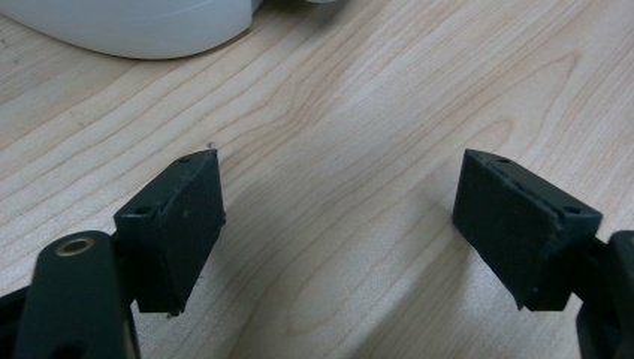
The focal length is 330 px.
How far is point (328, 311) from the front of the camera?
0.092 meters

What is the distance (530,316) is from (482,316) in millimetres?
14

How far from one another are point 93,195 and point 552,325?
14.5 cm

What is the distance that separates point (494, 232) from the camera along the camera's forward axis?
0.247ft

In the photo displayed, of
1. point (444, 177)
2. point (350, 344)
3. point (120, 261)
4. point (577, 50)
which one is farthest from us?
point (577, 50)

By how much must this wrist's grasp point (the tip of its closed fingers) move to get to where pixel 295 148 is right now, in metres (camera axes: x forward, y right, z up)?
(0.006, -0.012, 0.006)

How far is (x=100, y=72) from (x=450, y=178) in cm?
13.9

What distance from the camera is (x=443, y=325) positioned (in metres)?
0.091

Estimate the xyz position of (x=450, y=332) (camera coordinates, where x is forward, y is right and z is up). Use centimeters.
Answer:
(9.0, 3.7, -4.3)

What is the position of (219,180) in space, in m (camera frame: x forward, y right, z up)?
(0.089, -0.027, 0.000)

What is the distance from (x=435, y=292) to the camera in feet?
0.309

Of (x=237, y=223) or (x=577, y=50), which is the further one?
(x=577, y=50)

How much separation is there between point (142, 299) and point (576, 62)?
174 mm

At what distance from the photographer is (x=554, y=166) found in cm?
11.3

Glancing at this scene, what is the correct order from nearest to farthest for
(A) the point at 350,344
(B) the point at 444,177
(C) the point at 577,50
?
(A) the point at 350,344, (B) the point at 444,177, (C) the point at 577,50

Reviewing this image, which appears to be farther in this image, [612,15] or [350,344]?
[612,15]

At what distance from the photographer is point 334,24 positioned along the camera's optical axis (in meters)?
0.140

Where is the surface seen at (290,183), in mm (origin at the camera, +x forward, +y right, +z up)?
(109, -9, -1)

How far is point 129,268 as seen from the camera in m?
0.064

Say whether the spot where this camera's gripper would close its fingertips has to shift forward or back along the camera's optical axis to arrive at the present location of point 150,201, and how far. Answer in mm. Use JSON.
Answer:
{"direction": "back", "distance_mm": 42}

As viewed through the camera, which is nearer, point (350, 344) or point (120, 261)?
point (120, 261)

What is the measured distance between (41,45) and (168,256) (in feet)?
0.427

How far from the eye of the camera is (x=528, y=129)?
119 mm

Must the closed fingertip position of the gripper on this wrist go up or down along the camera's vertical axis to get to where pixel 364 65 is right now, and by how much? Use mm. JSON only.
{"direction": "up", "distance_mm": 42}

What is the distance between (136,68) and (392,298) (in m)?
0.127

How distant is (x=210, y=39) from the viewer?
12.5 cm

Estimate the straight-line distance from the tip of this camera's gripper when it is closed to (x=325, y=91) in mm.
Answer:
34
